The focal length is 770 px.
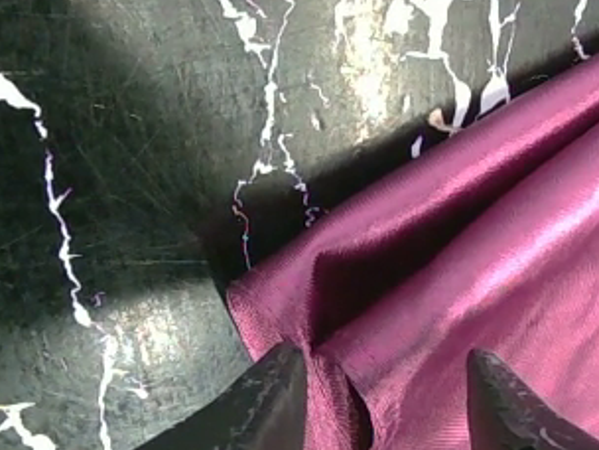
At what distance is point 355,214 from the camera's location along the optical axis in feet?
0.56

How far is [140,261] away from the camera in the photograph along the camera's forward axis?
157mm

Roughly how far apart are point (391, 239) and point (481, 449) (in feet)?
0.22

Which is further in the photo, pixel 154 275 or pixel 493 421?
pixel 154 275

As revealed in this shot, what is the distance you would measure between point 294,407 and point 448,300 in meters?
0.07

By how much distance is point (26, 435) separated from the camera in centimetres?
16.0

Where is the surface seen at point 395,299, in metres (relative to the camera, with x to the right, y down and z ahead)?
(0.023, 0.018, 0.184)

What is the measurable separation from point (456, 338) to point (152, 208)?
86mm

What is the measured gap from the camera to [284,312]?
0.561 ft

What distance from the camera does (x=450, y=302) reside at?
18.7 cm

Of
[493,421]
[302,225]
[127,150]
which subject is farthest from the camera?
[302,225]

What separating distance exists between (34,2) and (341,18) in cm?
5.7

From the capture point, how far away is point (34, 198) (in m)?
0.14

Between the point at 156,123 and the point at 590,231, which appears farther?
the point at 590,231

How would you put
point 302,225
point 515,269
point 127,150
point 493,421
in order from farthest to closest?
point 515,269 → point 302,225 → point 127,150 → point 493,421

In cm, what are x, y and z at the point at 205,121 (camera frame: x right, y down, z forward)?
(-1.8, -2.0, 15.3)

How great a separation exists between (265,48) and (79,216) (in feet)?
0.15

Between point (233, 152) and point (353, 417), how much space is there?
0.08 m

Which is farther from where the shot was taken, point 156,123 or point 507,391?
point 156,123

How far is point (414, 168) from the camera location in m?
0.17

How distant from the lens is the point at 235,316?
0.549 feet

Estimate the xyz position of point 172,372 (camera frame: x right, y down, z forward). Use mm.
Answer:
(-27, 32, 169)

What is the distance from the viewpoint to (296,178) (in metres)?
0.17
